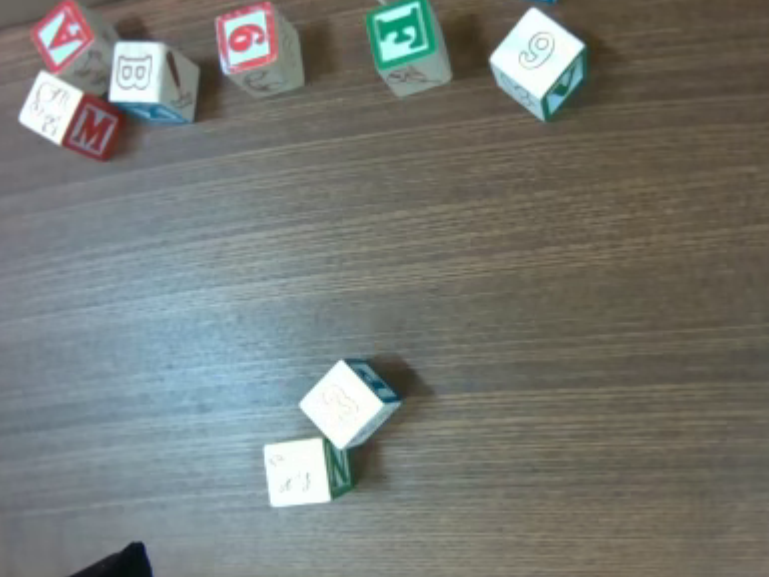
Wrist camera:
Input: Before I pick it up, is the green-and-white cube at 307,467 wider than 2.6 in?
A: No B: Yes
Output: A
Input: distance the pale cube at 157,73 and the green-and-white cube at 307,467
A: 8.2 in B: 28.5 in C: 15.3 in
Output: A
